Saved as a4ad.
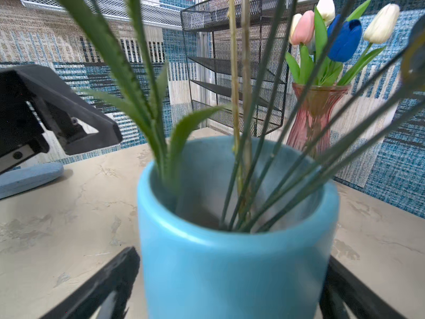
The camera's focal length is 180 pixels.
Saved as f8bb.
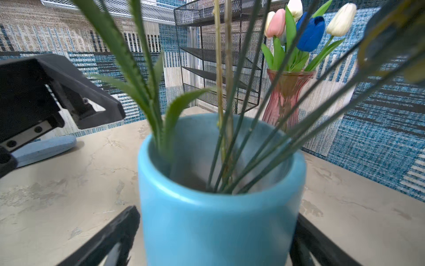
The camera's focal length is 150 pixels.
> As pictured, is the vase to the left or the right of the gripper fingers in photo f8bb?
right
